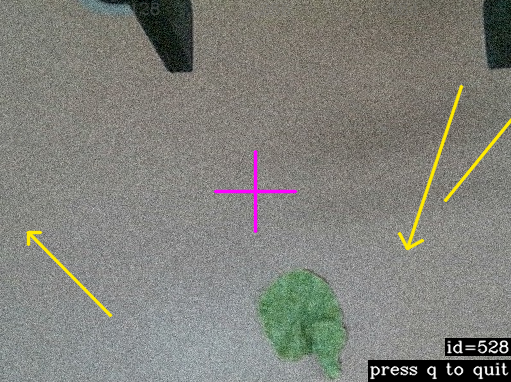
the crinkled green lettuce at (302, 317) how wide ~10.0 cm
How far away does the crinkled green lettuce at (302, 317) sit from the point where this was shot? ~65.1 cm
